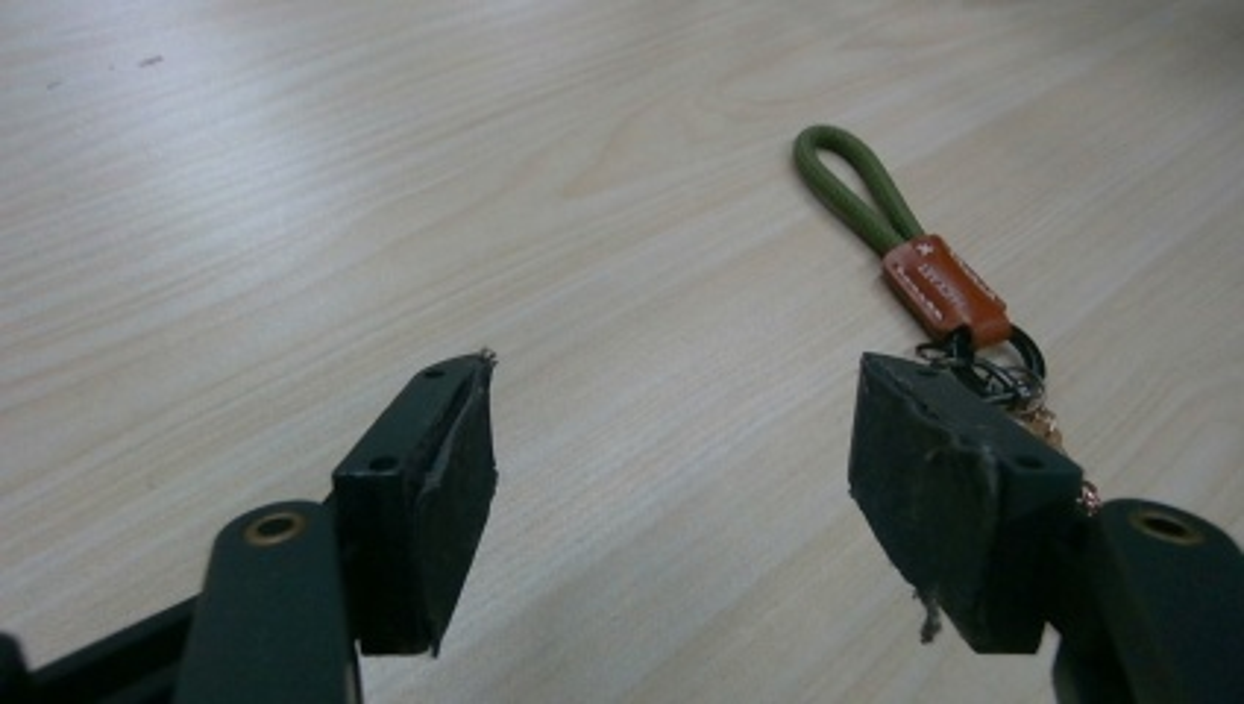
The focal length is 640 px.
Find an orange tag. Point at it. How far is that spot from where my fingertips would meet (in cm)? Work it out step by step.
Where the fingertips would meet: at (676, 394), depth ≈ 11.4 cm
Orange tag: at (943, 291), depth ≈ 19.0 cm
Ahead = object depth − fingertip depth = 19.0 − 11.4 = 7.6 cm
Right of the fingertips ≈ 8.7 cm
Down from the fingertips ≈ -2.6 cm
Total distance = √(ahead² + right² + down²) = √(7.6² + 8.7² + (-2.6)²) = 11.8 cm
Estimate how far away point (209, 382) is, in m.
0.167
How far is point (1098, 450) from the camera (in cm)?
17.6
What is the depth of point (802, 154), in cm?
23.0
